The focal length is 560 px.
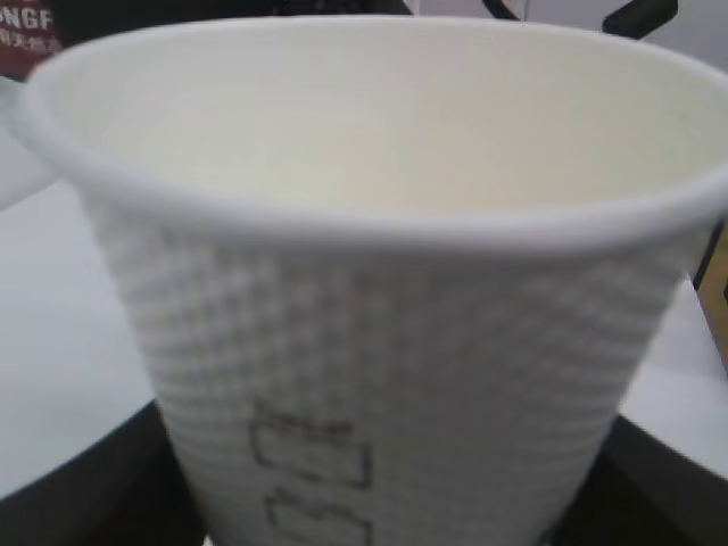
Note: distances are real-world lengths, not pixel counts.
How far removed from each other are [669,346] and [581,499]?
0.321m

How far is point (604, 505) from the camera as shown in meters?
0.073

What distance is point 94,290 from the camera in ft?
1.302

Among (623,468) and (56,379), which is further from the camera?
(56,379)

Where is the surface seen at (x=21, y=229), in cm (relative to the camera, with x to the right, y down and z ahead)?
(-28.8, -2.1, 47.5)

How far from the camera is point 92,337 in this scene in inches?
13.96

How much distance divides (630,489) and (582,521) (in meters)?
0.012

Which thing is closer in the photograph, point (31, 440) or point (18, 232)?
point (31, 440)

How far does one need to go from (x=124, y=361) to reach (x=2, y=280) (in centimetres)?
14.7

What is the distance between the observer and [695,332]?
0.363m

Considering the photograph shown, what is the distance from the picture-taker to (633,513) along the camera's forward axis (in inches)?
2.70

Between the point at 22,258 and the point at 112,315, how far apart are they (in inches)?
4.71

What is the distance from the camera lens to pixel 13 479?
0.876ft

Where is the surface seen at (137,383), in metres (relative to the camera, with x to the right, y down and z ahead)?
(-0.129, 0.073, 0.320)

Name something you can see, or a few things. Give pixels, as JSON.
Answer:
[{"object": "paper cup", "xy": [375, 286]}]

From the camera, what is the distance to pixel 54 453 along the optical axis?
10.94 inches

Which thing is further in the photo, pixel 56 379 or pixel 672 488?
pixel 56 379

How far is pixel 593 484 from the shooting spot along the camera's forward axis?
75mm
